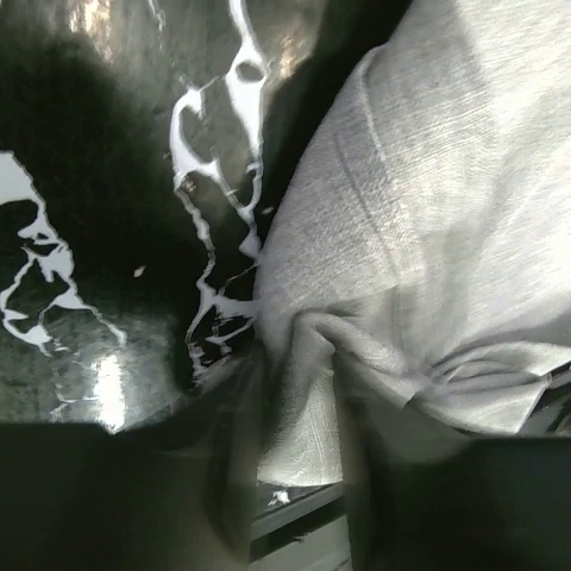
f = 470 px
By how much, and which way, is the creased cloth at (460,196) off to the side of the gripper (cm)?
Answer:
5.4 cm to the right.
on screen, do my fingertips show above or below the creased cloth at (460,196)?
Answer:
Below.
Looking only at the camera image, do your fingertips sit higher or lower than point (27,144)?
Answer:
Lower.
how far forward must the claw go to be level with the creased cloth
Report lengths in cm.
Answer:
4.4 cm.
